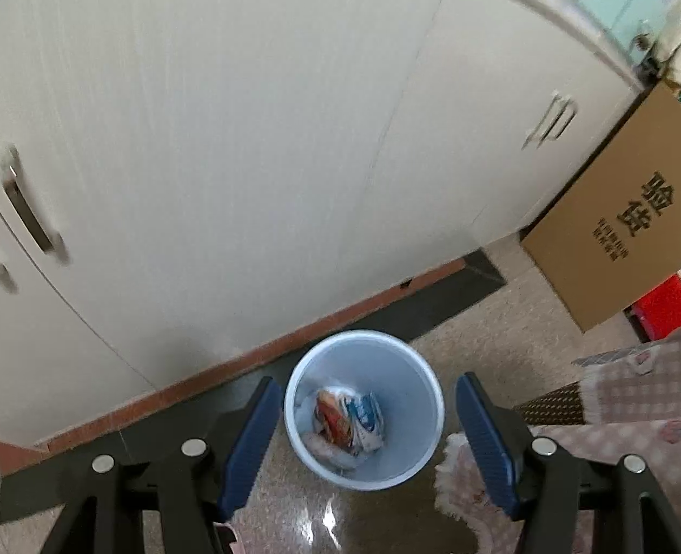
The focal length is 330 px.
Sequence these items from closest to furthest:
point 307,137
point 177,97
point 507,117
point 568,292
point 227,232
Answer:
point 177,97 → point 307,137 → point 227,232 → point 507,117 → point 568,292

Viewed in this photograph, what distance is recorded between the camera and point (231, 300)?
0.47 meters

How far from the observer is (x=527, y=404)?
0.47 metres

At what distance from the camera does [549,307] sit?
99.0 centimetres

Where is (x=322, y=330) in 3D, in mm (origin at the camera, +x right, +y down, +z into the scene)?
(-43, 126, 776)

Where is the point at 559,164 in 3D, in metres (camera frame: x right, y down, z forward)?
(0.570, -0.309, 0.704)

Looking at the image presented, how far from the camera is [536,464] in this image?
0.06 metres

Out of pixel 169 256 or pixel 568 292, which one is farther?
pixel 568 292

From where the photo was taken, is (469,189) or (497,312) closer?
(469,189)

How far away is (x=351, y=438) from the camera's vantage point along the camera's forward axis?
0.62 meters

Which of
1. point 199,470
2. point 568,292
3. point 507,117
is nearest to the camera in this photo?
point 199,470

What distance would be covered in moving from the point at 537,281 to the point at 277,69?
1136 millimetres

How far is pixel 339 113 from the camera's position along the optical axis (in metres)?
0.28

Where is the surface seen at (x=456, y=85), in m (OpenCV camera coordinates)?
(0.126, -0.220, 0.315)

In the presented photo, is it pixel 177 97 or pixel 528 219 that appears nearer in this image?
pixel 177 97

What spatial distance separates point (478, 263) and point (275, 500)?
0.90 metres

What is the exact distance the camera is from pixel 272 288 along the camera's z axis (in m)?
0.51

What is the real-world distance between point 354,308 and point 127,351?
53.7 centimetres

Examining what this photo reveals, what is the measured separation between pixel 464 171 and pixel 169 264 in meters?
0.46

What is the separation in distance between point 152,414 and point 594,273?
1.33 metres

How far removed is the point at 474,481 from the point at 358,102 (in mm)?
480

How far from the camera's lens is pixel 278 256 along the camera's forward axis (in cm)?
44.1

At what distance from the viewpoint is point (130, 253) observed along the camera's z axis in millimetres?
283
